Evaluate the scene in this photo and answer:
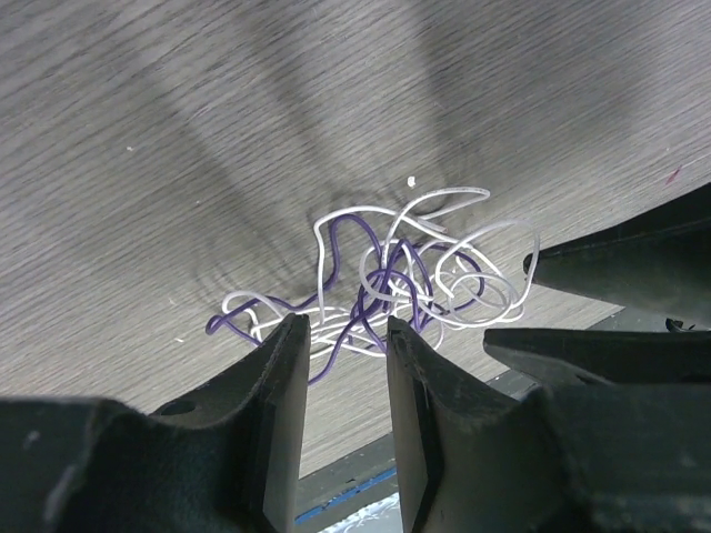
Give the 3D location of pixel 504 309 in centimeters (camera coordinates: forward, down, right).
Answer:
(22.2, 2.1, 7.6)

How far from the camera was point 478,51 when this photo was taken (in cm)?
14.1

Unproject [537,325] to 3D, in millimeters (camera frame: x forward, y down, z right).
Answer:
(274, 36, 114)

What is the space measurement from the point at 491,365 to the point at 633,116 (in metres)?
0.170

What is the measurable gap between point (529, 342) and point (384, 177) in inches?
2.99

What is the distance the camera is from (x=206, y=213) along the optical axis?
14.7 centimetres

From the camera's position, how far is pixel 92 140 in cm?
12.0

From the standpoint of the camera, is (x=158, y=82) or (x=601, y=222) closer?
(x=158, y=82)

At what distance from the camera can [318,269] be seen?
17.8 centimetres

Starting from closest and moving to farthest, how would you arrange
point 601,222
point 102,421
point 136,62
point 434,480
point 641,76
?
point 102,421 < point 434,480 < point 136,62 < point 641,76 < point 601,222

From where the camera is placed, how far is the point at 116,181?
0.425ft

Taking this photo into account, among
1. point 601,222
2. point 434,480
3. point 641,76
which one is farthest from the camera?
point 601,222

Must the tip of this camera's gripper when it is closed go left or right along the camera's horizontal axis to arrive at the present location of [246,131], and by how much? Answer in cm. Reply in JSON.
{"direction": "left", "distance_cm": 3.0}

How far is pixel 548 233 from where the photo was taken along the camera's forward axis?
0.216m

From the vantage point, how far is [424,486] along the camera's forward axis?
7.1cm

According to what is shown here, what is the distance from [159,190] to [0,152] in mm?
40

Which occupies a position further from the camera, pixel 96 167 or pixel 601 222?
pixel 601 222

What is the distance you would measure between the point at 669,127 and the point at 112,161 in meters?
0.225

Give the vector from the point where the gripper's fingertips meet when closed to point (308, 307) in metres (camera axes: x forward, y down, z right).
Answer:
(0.044, -0.001, -0.018)

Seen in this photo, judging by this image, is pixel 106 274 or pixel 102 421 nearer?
pixel 102 421

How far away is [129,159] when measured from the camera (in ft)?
0.416

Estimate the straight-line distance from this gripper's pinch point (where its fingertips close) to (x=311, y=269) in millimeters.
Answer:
38

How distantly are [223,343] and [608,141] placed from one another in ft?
0.621

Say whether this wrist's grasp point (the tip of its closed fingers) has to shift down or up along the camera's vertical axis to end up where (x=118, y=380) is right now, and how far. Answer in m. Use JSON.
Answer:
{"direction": "down", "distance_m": 0.029}

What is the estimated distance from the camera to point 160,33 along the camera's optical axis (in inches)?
4.30

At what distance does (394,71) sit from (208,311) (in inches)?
4.48

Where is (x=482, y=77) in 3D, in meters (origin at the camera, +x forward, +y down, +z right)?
(0.147, -0.065, 0.043)
